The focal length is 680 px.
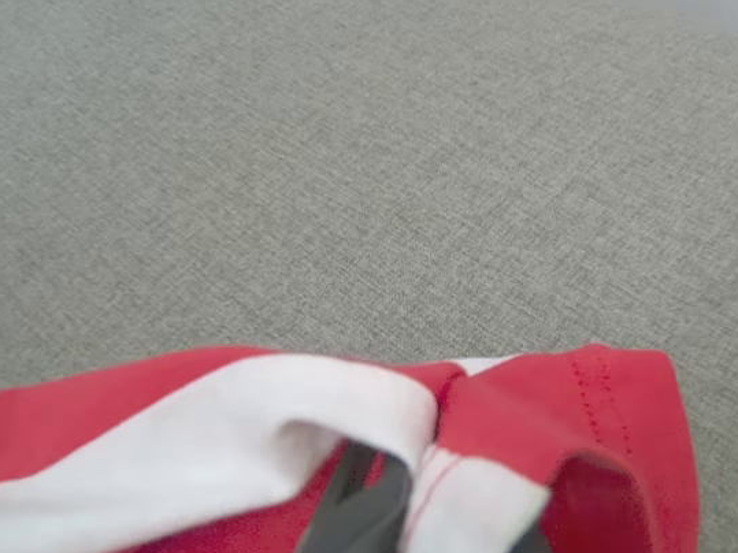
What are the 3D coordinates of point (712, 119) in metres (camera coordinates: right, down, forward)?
(0.104, -0.047, 0.196)

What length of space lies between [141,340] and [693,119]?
0.556ft

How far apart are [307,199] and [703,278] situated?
10.8 centimetres

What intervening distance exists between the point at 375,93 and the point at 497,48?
0.04 m

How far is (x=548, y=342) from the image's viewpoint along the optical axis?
0.516 ft

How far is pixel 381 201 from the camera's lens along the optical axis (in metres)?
0.19

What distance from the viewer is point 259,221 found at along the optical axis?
0.628ft

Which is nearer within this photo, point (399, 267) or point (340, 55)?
point (399, 267)

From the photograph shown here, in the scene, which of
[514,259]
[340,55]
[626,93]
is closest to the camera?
[514,259]

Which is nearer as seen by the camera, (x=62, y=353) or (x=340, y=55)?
(x=62, y=353)

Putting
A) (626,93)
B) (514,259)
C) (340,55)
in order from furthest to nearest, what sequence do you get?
(340,55) > (626,93) > (514,259)

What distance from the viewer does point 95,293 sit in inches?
7.37

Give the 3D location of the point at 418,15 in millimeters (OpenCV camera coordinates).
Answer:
(18, -91, 239)

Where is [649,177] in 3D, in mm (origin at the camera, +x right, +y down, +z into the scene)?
(79, -28, 183)

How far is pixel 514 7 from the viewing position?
0.779ft

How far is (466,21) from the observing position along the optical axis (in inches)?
9.24

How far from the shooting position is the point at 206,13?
0.25 m

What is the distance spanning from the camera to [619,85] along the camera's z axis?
0.21m

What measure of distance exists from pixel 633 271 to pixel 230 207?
11.2cm

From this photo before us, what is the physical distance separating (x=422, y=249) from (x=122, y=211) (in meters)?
0.09

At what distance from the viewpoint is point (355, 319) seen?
0.17 m
